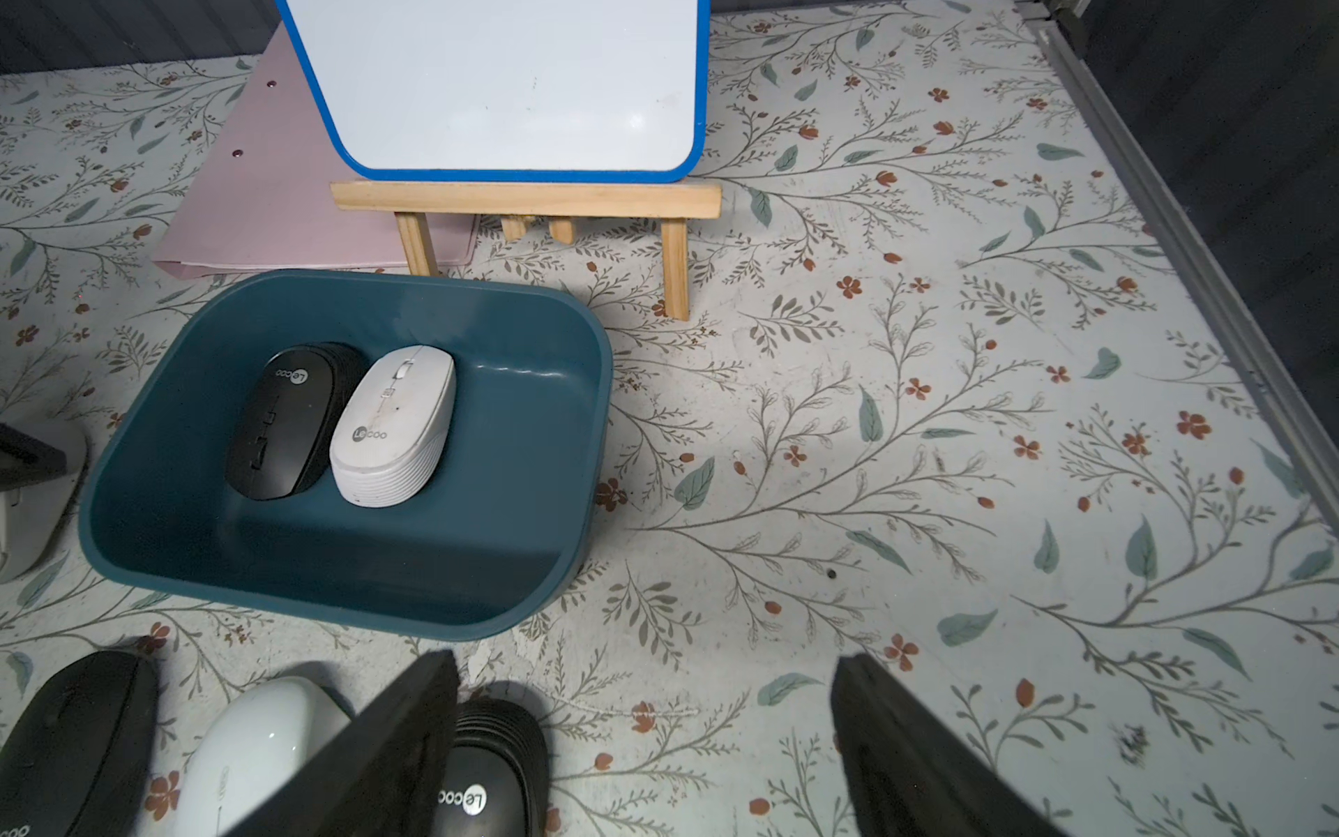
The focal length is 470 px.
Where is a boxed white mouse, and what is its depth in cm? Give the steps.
Pixel: (388, 443)
Opposite edges: (366, 506), (420, 345)
Apparent span = √((420 - 366)² + (506 - 345)²) = 170 px
Physical span ≈ 9.8 cm
Distance = focal length · physical span / apparent span = 470 · 9.8 / 170 = 27.1 cm
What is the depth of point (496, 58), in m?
0.229
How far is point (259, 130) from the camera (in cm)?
41.4
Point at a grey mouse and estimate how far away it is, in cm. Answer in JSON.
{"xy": [100, 734], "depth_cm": 21.9}
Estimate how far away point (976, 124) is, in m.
0.382
